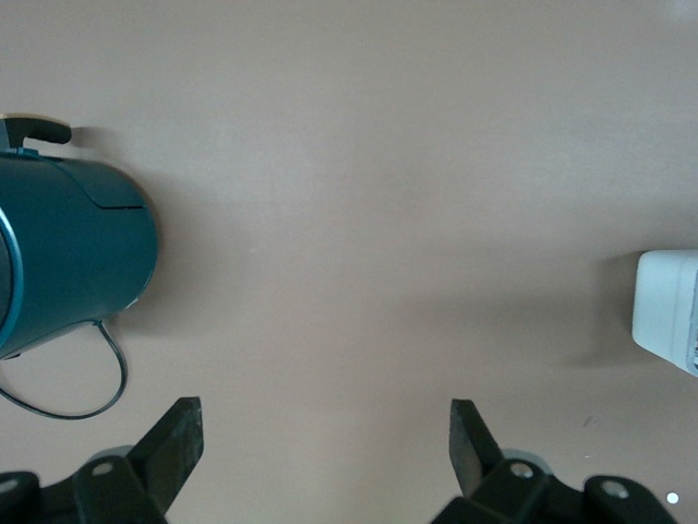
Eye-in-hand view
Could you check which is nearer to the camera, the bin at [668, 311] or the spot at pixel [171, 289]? Pretty sure it's the bin at [668, 311].
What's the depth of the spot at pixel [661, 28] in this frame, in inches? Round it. Roughly 22 inches from the viewpoint.
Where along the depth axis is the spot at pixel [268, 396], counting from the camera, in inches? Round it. I'd estimate 26 inches.
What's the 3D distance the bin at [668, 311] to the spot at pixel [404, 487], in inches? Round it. Best guess: 18 inches.
